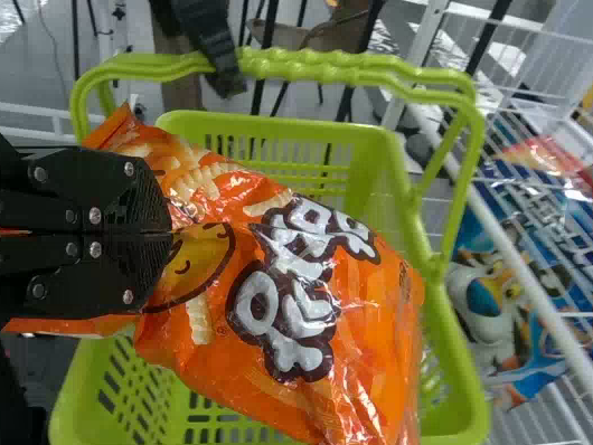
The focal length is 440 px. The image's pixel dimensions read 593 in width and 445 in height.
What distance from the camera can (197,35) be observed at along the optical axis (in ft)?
0.844

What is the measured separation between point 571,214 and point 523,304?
115 mm

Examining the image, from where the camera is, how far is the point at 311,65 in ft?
0.869

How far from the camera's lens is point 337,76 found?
0.262m

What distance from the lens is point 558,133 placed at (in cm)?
59.5

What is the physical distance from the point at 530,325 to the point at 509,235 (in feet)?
0.362

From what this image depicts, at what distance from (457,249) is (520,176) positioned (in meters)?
0.122

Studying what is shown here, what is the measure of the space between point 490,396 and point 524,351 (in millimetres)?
102

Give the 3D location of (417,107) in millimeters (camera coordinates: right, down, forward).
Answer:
(138, -131, 498)

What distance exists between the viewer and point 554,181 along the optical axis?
50.1 centimetres

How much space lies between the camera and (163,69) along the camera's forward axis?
0.853ft

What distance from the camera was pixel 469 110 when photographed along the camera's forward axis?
0.915 feet

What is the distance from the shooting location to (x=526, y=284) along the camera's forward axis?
0.320 metres

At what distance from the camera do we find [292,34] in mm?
1885

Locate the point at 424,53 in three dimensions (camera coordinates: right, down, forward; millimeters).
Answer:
(148, -196, 503)

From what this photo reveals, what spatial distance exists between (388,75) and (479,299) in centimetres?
35.8

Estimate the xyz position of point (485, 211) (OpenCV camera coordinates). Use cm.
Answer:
(16.2, -0.9, 37.1)
